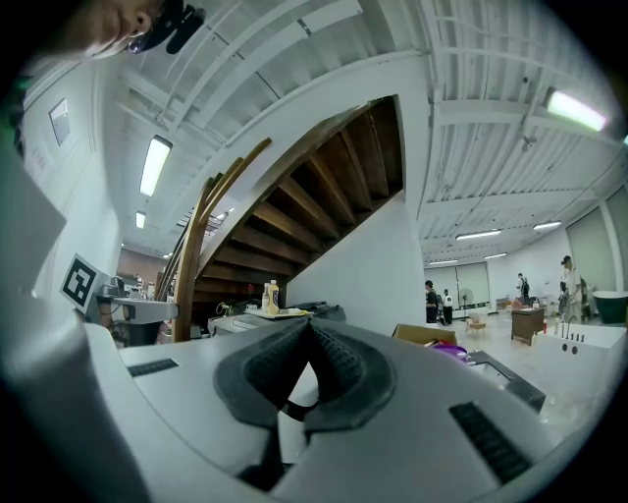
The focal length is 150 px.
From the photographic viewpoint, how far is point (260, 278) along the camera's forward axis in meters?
1.866

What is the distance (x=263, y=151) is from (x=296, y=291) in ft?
5.729

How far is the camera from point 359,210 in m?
1.809

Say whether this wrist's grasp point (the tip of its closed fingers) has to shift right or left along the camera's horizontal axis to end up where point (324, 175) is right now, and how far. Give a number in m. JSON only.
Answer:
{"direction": "right", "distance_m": 0.095}

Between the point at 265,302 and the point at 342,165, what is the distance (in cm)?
120.0

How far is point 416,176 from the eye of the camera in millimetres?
1271

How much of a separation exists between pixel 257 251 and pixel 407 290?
1748mm

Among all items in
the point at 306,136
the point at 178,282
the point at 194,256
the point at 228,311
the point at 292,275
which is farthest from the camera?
the point at 292,275

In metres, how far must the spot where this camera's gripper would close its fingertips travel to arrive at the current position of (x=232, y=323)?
0.855

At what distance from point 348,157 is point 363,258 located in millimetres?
1154

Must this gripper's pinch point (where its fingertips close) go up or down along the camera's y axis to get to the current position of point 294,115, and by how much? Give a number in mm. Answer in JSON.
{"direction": "up", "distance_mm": 969}

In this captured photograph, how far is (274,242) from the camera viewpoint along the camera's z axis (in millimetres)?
1507

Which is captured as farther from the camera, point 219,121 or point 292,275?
point 292,275

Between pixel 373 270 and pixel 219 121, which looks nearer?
pixel 219 121

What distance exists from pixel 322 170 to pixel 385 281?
1.363 metres

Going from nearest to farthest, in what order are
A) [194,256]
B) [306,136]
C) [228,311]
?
1. [306,136]
2. [194,256]
3. [228,311]

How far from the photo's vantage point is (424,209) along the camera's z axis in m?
2.024

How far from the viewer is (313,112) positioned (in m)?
0.806

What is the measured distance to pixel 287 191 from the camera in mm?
1019

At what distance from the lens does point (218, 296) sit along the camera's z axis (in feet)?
5.380

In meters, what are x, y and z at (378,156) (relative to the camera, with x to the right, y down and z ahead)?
(0.588, -0.818, 1.150)

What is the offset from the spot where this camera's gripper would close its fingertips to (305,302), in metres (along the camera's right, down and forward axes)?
(-0.093, 0.695, 1.855)

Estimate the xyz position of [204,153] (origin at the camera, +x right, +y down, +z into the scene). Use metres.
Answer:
(-1.246, -1.080, 1.311)

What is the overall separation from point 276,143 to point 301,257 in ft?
4.288

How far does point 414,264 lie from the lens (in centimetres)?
152.5

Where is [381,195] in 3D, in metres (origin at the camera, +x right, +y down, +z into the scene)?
(0.847, -0.652, 1.688)

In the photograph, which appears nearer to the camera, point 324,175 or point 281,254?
point 324,175
